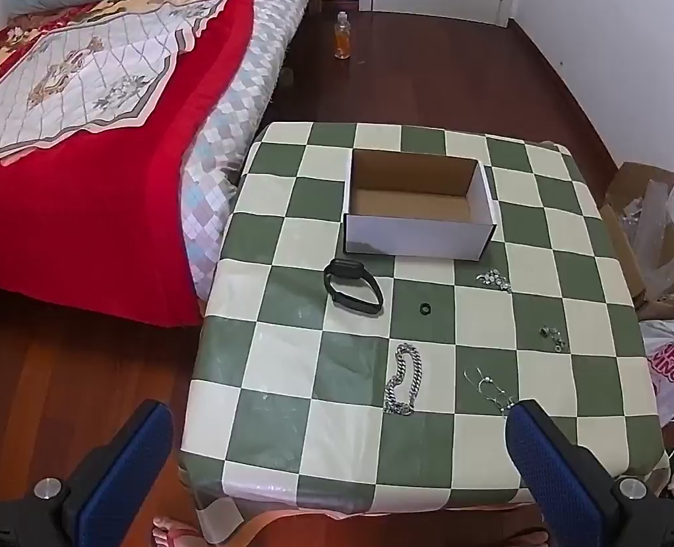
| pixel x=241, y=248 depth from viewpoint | 51 centimetres |
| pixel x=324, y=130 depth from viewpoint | 65 centimetres |
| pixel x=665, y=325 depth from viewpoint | 73 centimetres |
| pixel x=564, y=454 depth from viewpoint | 8 centimetres |
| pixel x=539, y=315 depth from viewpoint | 46 centimetres |
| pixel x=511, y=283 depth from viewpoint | 48 centimetres |
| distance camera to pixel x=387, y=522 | 69 centimetres |
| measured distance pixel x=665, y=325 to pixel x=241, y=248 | 95 centimetres |
